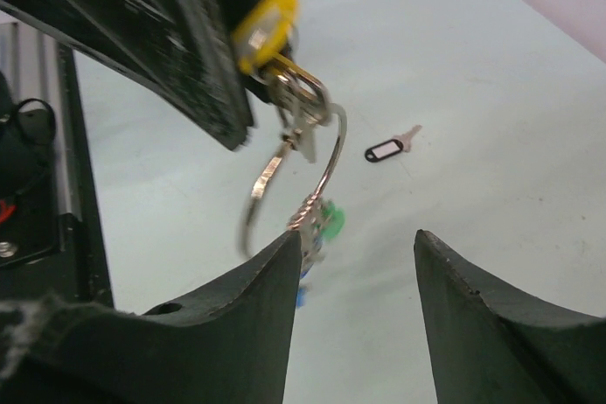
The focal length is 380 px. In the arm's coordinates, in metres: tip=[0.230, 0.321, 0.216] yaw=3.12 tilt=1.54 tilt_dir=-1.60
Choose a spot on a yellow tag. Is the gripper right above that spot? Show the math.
Yellow tag: at (266, 19)
Spot straight below the gripper: (345, 364)
Gap right in the image ~ -0.028 m
Gap up in the image ~ 0.019 m
Image right, in the arm's axes = (cos(yaw), sin(yaw)) = (cos(3.12), sin(3.12)) = (-1.000, 0.022)
Image up, in the arm's axes = (-sin(yaw), cos(yaw)) = (-0.022, -1.000)
Move = gap right * image right + gap up * image up = -0.028 * (-1.000, 0.022) + 0.019 * (-0.022, -1.000) = (0.028, -0.020) m
New position = tip + move = (0.230, 0.321) + (0.028, -0.020) = (0.258, 0.301) m
Length of the move = sqrt(0.028**2 + (-0.020)**2) = 0.034 m
Lined up (within 0.02 m)? 0.034 >= 0.02, so no
